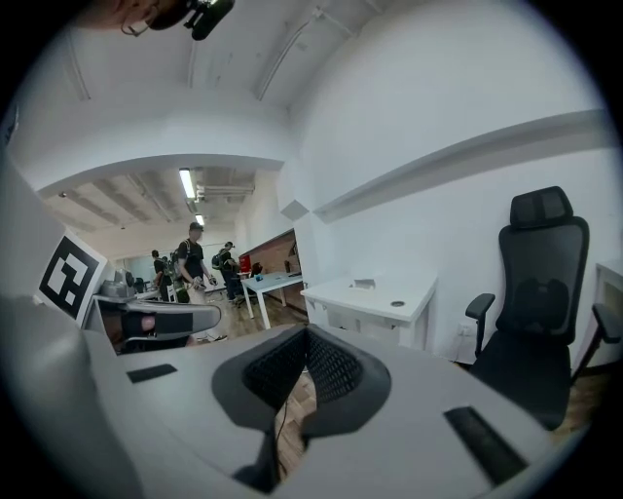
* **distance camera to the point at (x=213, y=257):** 3.775 metres
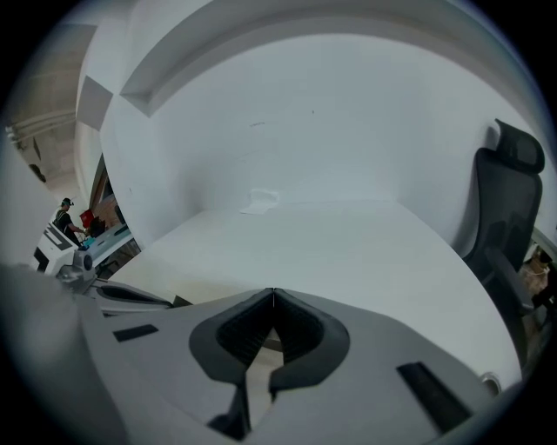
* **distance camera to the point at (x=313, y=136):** 0.340 metres
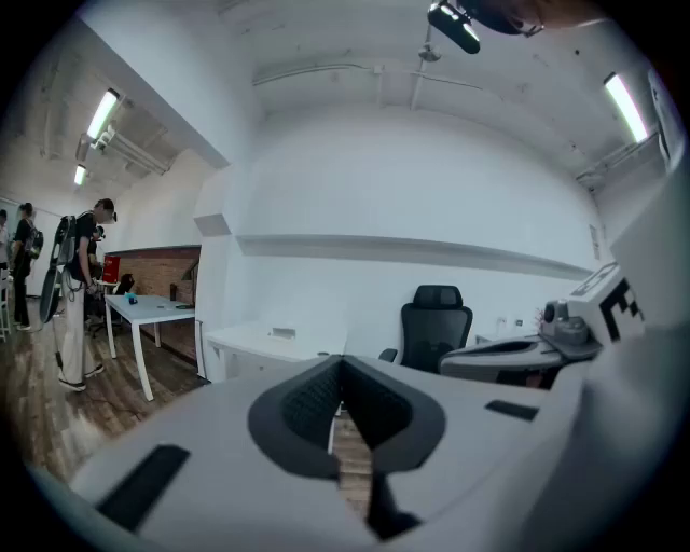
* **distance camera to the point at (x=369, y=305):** 1.268 metres
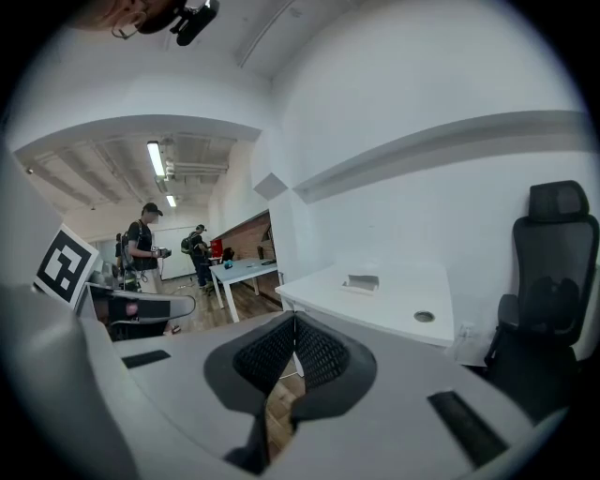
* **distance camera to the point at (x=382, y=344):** 0.352 metres
